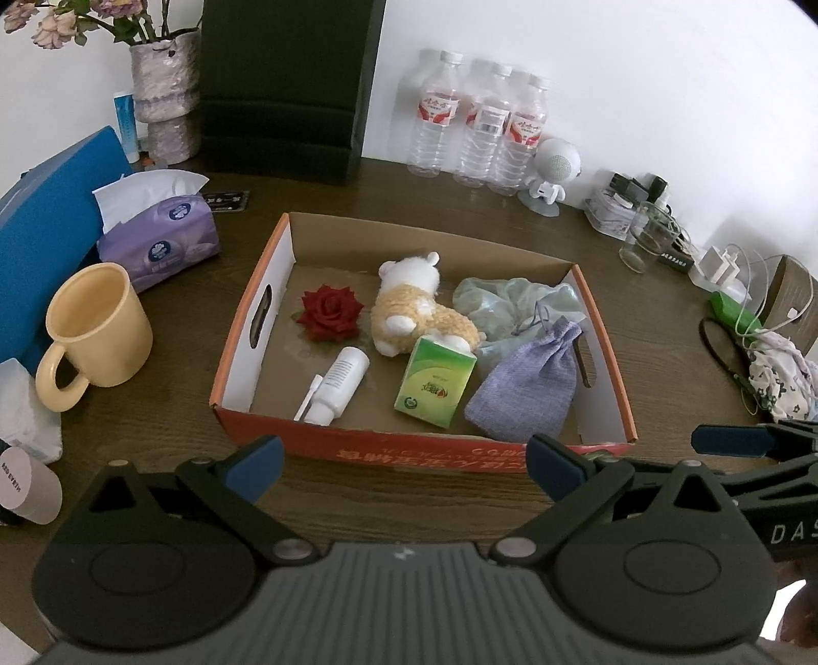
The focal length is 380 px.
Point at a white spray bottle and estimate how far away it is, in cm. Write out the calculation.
Position in the image: (338, 381)
Edges: (321, 379), (352, 397)
Size in the image = √((352 - 321)² + (397 - 379)²) = 36 px
True size ≈ 2.9 cm
Depth = focal length · true size / size in the image = 380 · 2.9 / 36 = 30.6 cm
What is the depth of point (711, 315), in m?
0.559
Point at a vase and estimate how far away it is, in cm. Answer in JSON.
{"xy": [164, 103], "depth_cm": 42.4}
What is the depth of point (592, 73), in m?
0.458
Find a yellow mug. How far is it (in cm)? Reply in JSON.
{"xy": [95, 333], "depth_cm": 23.3}
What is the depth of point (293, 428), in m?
0.242
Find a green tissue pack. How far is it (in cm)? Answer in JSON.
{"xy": [435, 389], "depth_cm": 30.8}
